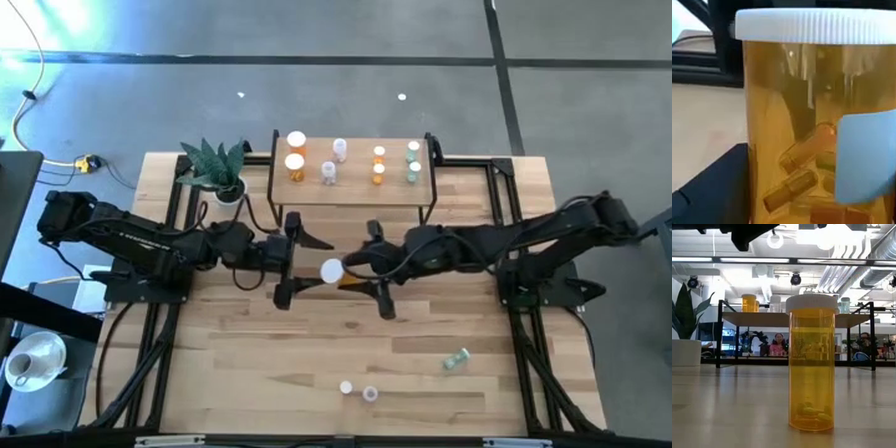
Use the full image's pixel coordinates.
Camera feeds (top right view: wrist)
**Range to the orange medicine bottle @ column 827, row 145?
(A) 3.2in (B) 1.5in**
A

**Distance of the point at column 850, row 155 from camera < 2in?
(A) No (B) Yes**
A

**Tell me the distance from the camera to the point at column 812, row 128.
(A) 1.8in (B) 0.5in (C) 3.2in (D) 1.0in**
C

**Is the point at column 787, row 126 less than 6in away from where the picture was taken?
(A) Yes (B) No**
A

**How far do you reckon the point at column 886, row 199 is from the orange medicine bottle @ column 827, row 145?**
0.9in.

**Is the point at column 784, row 71 nearer than 7in to the camera or not?
(A) Yes (B) No**
A

**Say the depth of the point at column 792, row 150.
(A) 7.0in (B) 3.3in**
B

